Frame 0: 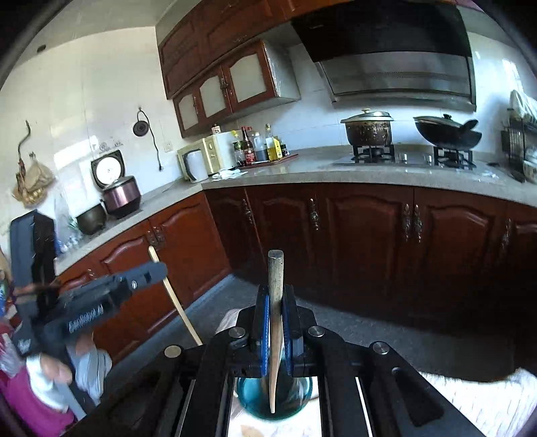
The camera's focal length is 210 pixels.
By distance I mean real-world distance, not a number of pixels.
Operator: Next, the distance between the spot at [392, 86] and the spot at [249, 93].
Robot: 83.6 centimetres.
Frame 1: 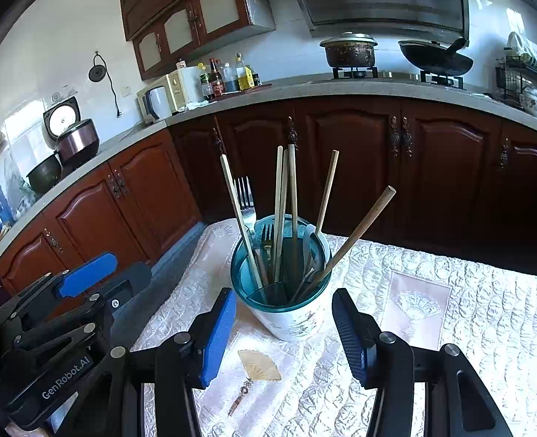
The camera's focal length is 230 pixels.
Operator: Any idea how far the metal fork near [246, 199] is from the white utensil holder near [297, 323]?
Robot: 16.6 centimetres.
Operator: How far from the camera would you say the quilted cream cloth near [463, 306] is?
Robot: 22.2 centimetres.
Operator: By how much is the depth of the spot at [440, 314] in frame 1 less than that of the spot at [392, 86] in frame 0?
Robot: 49.4 centimetres.
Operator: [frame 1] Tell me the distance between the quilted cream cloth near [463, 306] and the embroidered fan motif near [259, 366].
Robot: 31.3 centimetres.
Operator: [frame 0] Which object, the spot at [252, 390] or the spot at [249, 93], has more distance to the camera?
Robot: The spot at [249, 93].
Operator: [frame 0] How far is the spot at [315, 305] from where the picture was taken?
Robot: 120.9 centimetres.
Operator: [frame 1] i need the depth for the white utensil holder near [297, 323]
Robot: 24.3 centimetres.
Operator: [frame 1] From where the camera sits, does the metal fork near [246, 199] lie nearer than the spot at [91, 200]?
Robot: Yes.
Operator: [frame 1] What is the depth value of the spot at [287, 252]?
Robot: 30.1 centimetres.
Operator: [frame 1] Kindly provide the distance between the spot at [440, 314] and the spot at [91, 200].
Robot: 129.7 centimetres.
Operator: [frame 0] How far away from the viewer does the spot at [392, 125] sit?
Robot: 90.4 centimetres.
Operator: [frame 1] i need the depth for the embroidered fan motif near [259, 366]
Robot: 26.7 centimetres.
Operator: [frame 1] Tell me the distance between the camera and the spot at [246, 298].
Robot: 24.0 centimetres.
